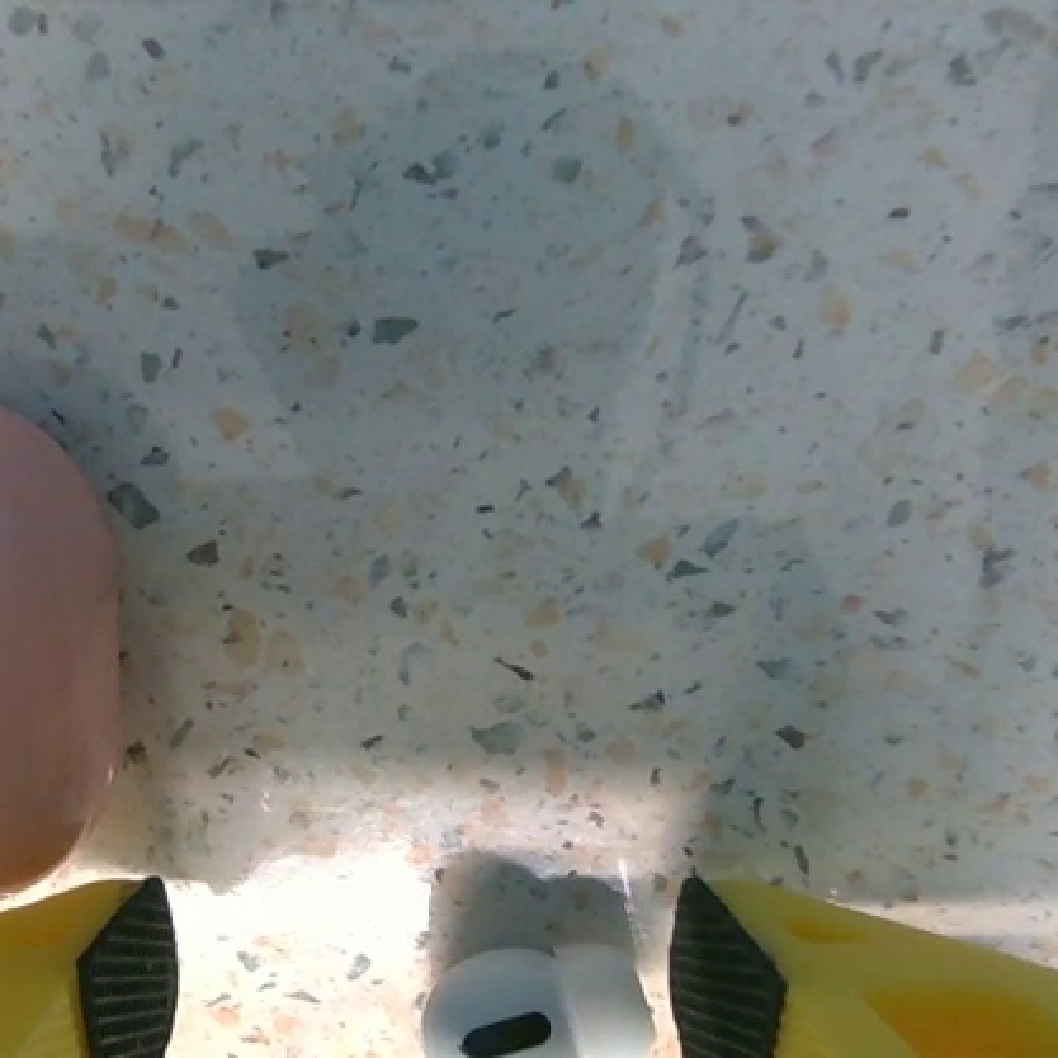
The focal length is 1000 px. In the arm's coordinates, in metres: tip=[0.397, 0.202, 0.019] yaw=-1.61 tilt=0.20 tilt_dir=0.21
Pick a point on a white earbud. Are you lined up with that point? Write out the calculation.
White earbud: at (523, 1026)
Spot straight below the gripper: (424, 885)
Offset right in the image ≈ 0.009 m
Offset up in the image ≈ -0.007 m
Image right, in the arm's axes = (cos(yaw), sin(yaw)) = (cos(-1.61), sin(-1.61)) = (-0.039, -0.999)
Image up, in the arm's axes = (-sin(yaw), cos(yaw)) = (0.999, -0.039)
Move = offset right × image right + offset up × image up = 0.009 × (-0.039, -0.999) + (-0.007) × (0.999, -0.039) = (-0.007, -0.009) m
Target = tip + move = (0.397, 0.202) + (-0.007, -0.009) = (0.390, 0.193) m
Distance to move = √((-0.007)² + (-0.009)²) = 0.011 m
Lined up (within 0.02 m)? 0.011 < 0.02, so yes
